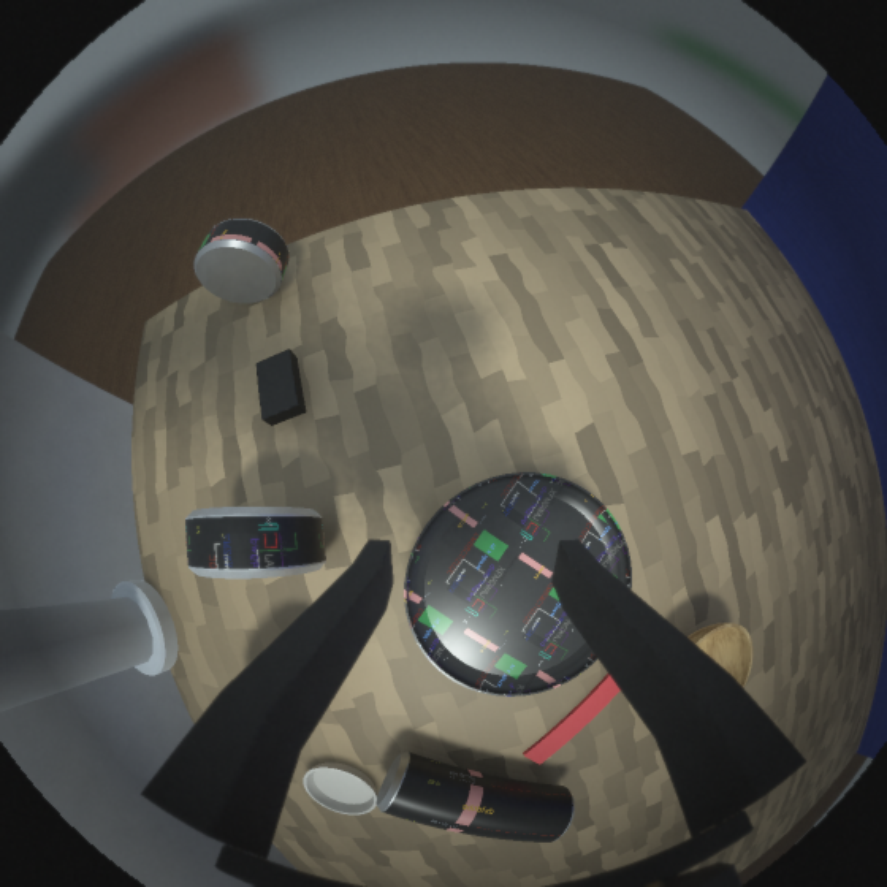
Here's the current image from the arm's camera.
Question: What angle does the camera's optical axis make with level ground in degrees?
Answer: 76

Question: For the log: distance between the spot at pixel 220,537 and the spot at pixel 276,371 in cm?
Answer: 13.8

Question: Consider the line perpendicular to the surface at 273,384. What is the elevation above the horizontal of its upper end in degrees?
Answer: 90

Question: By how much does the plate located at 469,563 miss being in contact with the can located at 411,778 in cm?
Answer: 6.6

